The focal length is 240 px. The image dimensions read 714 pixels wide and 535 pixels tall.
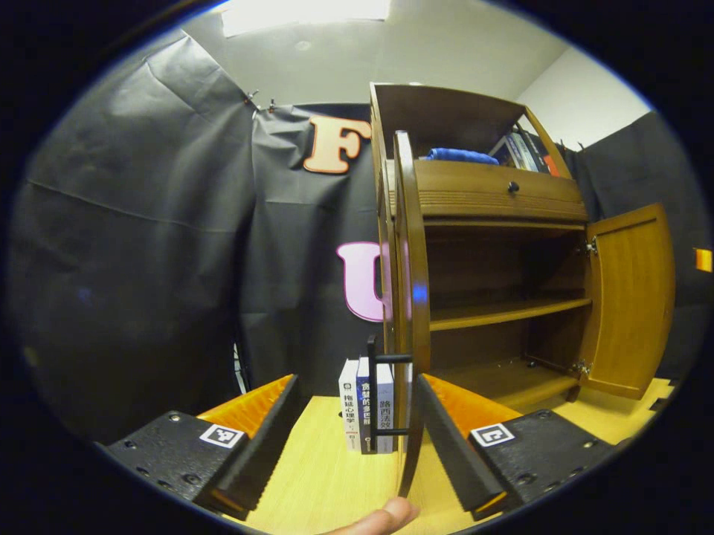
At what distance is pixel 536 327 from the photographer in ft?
2.03

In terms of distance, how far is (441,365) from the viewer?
0.71 metres

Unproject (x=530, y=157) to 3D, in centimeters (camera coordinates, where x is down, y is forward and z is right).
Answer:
(-38.1, 49.9, 52.3)

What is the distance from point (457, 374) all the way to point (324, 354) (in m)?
0.45

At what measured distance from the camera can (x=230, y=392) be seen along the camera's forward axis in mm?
471

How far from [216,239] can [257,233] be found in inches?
5.96

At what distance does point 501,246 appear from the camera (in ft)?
2.26

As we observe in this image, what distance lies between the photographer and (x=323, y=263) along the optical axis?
0.70 meters

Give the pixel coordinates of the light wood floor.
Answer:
(321, 475)

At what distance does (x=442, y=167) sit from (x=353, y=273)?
0.43 metres

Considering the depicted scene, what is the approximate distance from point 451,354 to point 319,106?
1163mm

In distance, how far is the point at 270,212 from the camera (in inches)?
24.73

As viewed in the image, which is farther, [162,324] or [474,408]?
[162,324]

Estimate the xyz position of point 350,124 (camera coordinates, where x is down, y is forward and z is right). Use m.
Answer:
(-0.635, 0.774, -0.025)

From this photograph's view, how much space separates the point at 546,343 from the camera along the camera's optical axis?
550 mm

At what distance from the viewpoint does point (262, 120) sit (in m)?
0.68

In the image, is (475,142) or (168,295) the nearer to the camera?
(168,295)
